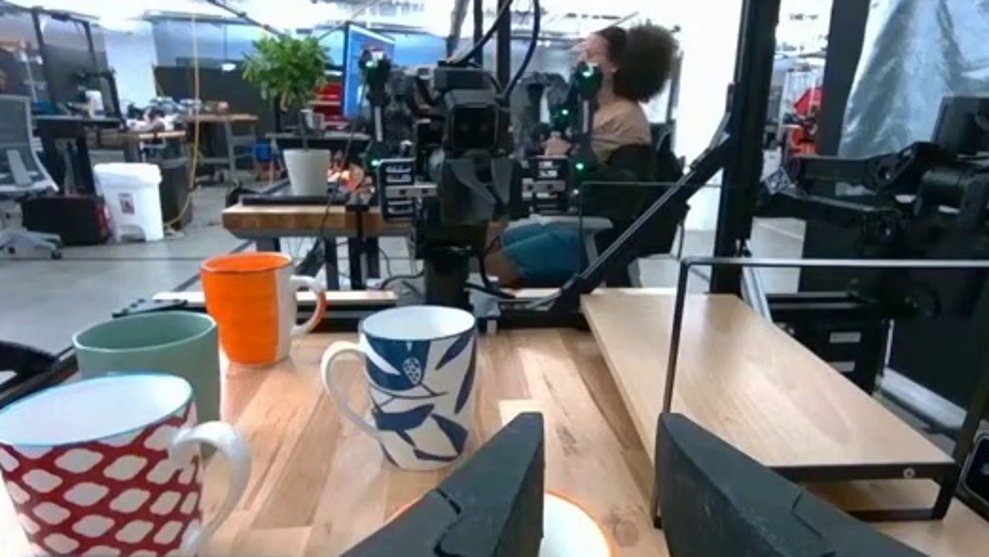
The horizontal direction the red-patterned mug at 95,442 must move in the image to reach the blue-rimmed mug at 415,347 is right.
For the red-patterned mug at 95,442 versus the blue-rimmed mug at 415,347 in the camera frame, the vertical direction is down.
In distance from the camera, the blue-rimmed mug at 415,347 compared with the red-patterned mug at 95,442 is farther.
